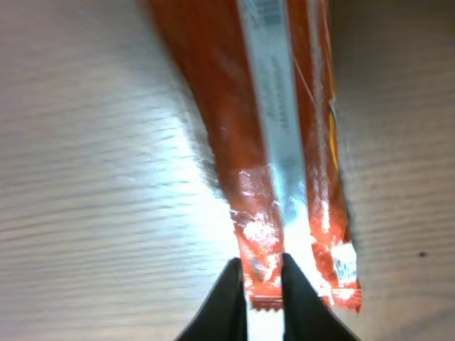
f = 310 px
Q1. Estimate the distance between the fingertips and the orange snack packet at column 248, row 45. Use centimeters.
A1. 6.8

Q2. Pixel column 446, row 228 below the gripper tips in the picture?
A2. no

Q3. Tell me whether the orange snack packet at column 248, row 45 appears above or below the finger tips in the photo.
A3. above

